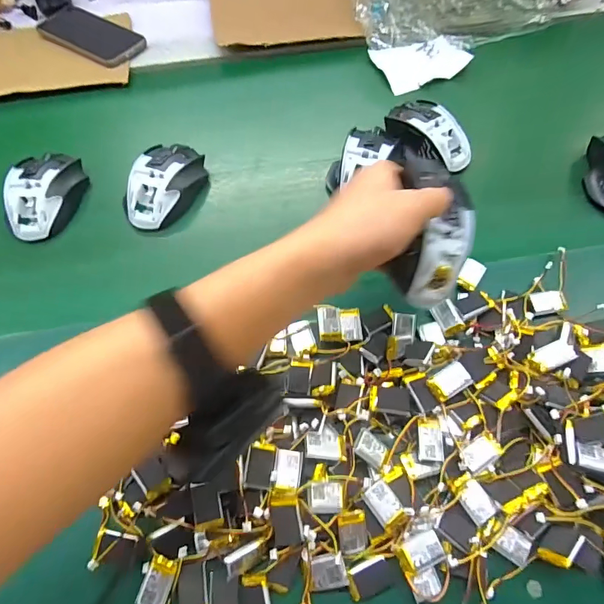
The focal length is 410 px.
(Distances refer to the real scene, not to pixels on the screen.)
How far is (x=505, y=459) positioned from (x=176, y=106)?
597mm

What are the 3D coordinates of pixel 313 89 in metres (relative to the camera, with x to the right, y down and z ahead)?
(0.016, -0.302, 0.577)

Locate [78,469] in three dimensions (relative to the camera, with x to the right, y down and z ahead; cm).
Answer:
(-9.5, 7.1, 17.3)

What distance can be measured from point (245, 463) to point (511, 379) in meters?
0.227

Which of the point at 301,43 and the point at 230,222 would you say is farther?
the point at 301,43

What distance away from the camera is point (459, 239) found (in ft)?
1.005

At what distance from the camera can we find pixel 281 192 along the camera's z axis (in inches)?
18.39

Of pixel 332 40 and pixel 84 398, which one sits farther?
pixel 332 40

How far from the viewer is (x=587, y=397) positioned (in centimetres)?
31.4

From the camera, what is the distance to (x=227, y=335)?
20.4cm

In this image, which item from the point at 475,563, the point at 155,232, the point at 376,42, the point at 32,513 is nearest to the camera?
the point at 32,513

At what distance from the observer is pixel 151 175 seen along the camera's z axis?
44.4cm

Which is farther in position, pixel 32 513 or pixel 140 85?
pixel 140 85

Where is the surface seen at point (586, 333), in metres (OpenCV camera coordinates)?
(0.254, 0.028, 0.364)

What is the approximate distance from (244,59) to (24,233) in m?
0.387

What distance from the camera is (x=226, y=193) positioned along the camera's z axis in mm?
478

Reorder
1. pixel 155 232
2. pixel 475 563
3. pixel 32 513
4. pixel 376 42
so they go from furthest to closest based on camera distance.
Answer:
pixel 376 42 → pixel 155 232 → pixel 475 563 → pixel 32 513

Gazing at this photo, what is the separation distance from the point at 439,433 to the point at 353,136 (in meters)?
0.330

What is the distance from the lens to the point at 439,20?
602mm

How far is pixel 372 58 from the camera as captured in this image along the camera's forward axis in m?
0.575

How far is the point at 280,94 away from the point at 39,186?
34.0 centimetres

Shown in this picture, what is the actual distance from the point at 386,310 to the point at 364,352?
0.052m

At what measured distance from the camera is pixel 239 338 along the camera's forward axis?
8.24 inches
